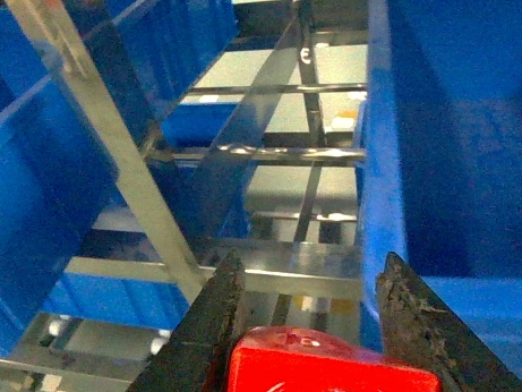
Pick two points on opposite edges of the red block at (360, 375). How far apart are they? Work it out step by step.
Real size ≈ 3.2 cm
Edges: (228, 375), (433, 375)
Size in pixels = 433 − 228 = 205 px
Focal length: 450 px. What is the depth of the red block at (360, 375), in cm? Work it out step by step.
Distance from the camera = focal length × real size / size in pixels = 450 × 3.2 / 205 = 7.0 cm
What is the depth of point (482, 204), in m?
0.442
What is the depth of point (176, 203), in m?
0.394
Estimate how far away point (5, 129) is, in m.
0.370
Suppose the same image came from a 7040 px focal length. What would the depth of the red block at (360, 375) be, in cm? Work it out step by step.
Distance from the camera = focal length × real size / size in pixels = 7040 × 3.2 / 205 = 109.9 cm
